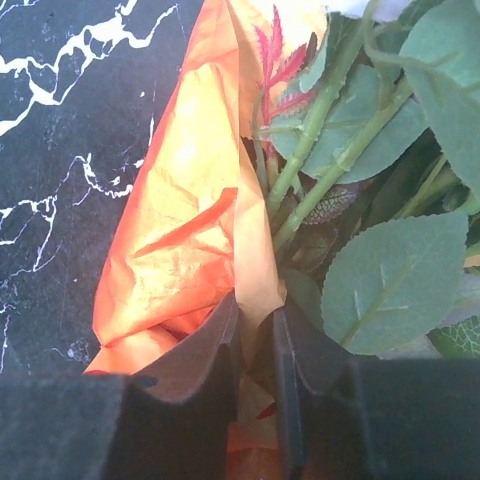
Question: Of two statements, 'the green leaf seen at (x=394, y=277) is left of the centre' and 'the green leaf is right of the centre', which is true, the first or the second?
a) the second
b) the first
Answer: a

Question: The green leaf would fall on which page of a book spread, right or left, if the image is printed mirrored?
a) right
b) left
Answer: b

